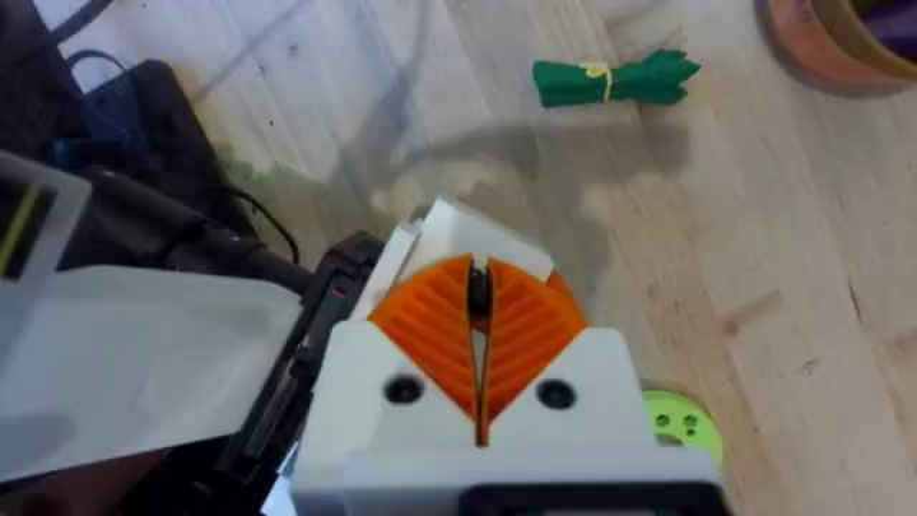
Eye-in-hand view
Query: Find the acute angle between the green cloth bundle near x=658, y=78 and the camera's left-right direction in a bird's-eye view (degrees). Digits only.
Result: 1
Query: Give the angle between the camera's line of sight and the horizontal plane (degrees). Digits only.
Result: 76
